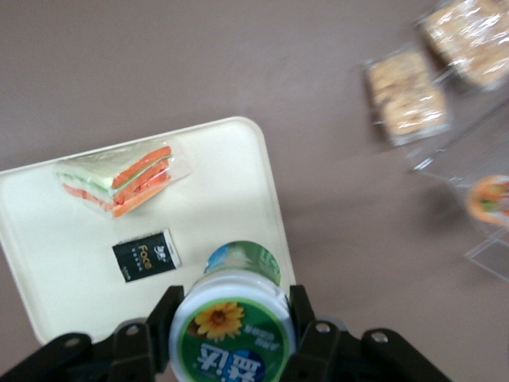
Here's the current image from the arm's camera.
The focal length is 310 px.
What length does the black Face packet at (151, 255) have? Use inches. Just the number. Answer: 3.0
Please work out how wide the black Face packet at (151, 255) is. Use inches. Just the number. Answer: 2.1
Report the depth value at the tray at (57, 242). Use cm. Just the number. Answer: 42.8
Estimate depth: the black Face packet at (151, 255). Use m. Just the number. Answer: 0.402
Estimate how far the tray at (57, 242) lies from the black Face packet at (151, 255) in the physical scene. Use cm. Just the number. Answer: 14.5
